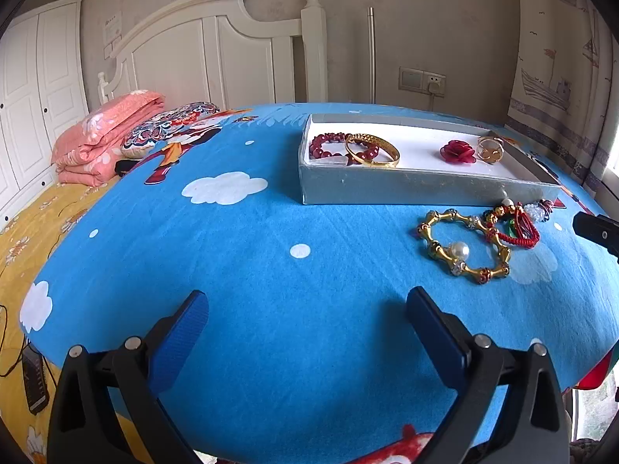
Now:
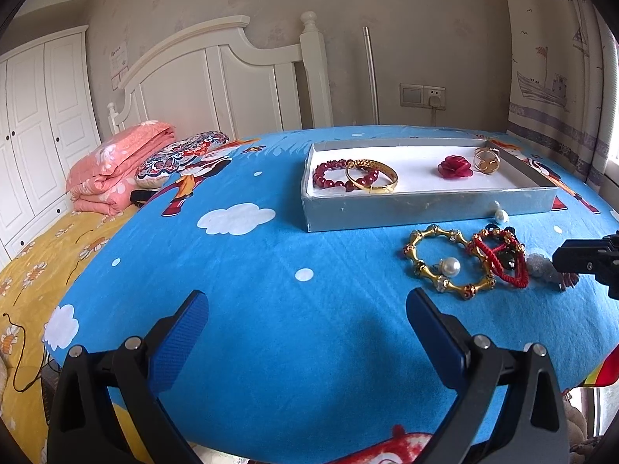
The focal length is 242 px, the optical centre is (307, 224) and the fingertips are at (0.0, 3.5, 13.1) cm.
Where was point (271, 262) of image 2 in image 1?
[263, 235]
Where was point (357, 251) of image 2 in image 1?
[359, 228]
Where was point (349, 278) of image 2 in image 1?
[350, 257]
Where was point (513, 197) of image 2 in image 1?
[518, 188]
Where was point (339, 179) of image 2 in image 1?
[338, 152]
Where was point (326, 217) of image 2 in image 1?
[324, 189]
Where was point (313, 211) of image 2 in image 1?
[311, 182]
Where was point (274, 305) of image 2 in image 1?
[267, 284]
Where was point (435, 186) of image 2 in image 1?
[438, 169]
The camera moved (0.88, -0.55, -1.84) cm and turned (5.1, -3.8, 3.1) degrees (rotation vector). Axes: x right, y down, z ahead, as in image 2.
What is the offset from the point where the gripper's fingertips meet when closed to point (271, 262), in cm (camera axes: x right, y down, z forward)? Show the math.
Same point in image 1: (263, 235)
Lens distortion: small
Corrected for the turn = (263, 235) rotated by (-5.1, 3.8, -3.1) degrees = (280, 258)
Parallax in x = 280 - 271 = 9 px, too small to triangulate
Depth by eye: about 18.0 cm
Right of the camera = (x - centre x) * depth / focal length = (271 - 307) * 18.0 / 242 = -2.7 cm
Down from the camera = (y - centre y) * depth / focal length = (262 - 224) * 18.0 / 242 = 2.8 cm
Offset = (right, down, depth) - fingertips = (-2.7, 2.8, 18.0) - (0.0, 3.5, 13.1) = (-2.7, -0.7, 4.9) cm
If I closed now, would that point be between the fingertips? no
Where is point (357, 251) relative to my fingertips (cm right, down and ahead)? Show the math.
Same point in image 1: (359, 228)
Lens distortion: small
Corrected for the turn = (359, 228) rotated by (-5.1, 3.8, -3.1) degrees = (377, 247)
Parallax in x = 377 - 357 = 20 px
Pixels from centre = 377 - 307 = 70 px
Depth = (focal length * move right - pixels from centre * move ahead) / parallax = (242 * 0.88 - 70 * (-1.84)) / 20 = (212.96 - (-128.8)) / 20 = 341.76 / 20 = 17.1 cm
Right of the camera = (x - centre x) * depth / focal length = (357 - 307) * 17.1 / 242 = 3.5 cm
Down from the camera = (y - centre y) * depth / focal length = (251 - 224) * 17.1 / 242 = 1.9 cm
Offset = (right, down, depth) - fingertips = (3.5, 1.9, 17.1) - (0.0, 3.5, 13.1) = (3.5, -1.6, 4.0) cm
If I closed now, would that point be between the fingertips? no
